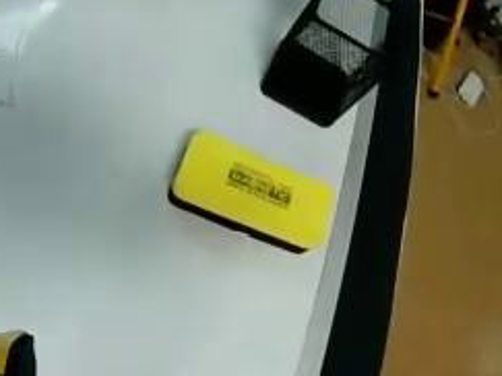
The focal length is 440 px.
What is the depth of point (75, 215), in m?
0.255
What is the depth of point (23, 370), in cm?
8.8
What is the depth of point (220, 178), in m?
0.287
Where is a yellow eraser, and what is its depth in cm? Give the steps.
Location: (226, 184)
Edge pixels: (180, 163), (329, 224)
Span in pixels = sqrt((329 - 180)^2 + (224 - 163)^2) = 161 px
Actual span ≈ 11.1 cm
Distance = focal length * actual span / span in pixels = 440 * 11.1 / 161 = 30.3 cm
